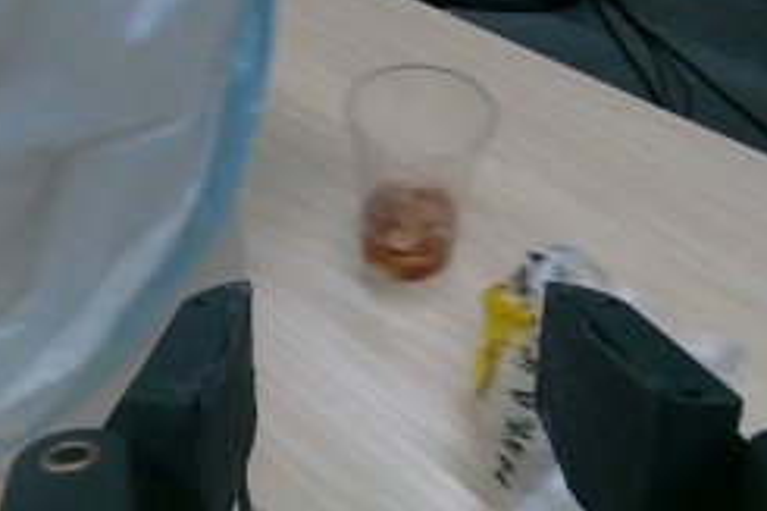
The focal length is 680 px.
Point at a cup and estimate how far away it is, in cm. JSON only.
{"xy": [424, 114], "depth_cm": 33.9}
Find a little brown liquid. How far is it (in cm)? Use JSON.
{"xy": [408, 217], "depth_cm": 33.0}
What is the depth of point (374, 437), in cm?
30.9
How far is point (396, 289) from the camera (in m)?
0.362
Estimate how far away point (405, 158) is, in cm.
29.3
